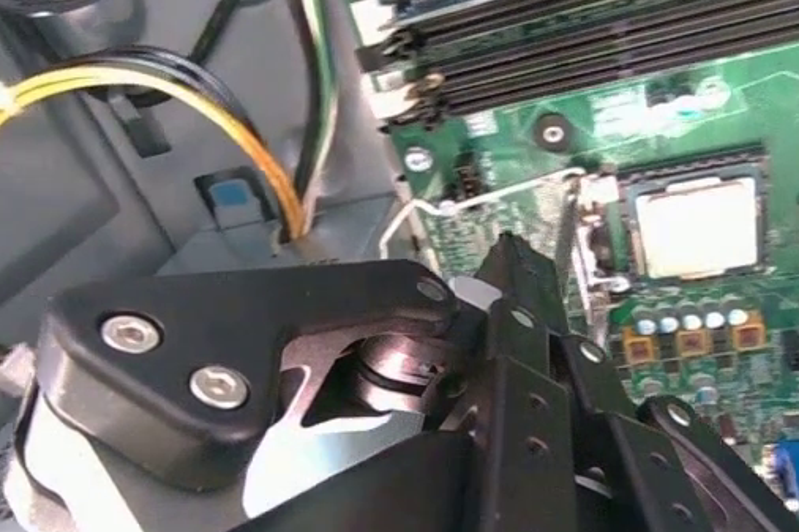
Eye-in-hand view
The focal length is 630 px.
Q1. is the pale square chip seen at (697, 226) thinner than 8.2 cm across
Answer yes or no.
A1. Yes

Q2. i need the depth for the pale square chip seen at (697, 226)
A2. Approximately 19 cm.

